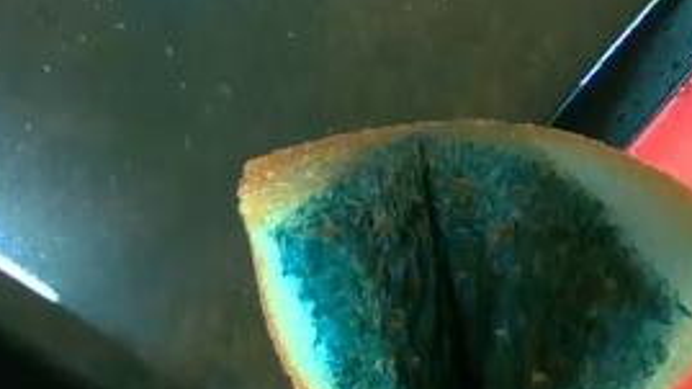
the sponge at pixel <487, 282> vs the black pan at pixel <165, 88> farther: black pan
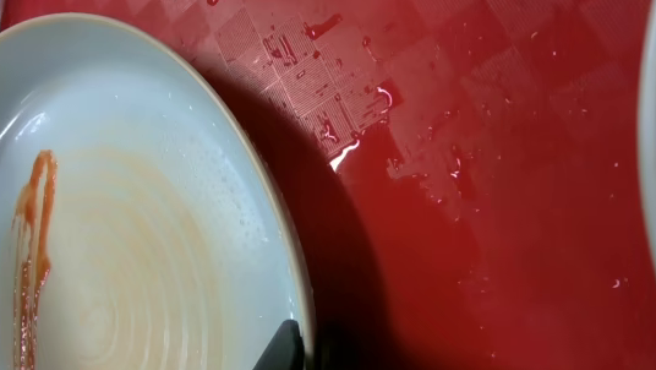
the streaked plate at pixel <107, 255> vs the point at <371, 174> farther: streaked plate at pixel <107, 255>
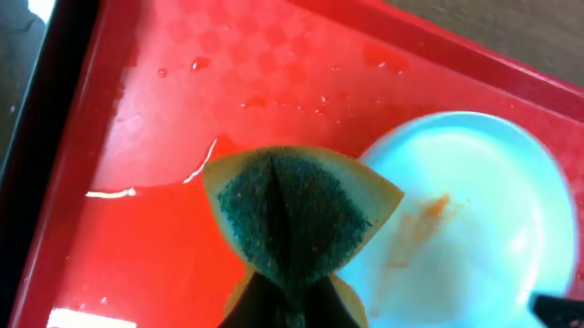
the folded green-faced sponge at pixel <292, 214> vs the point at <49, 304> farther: point at <49, 304>
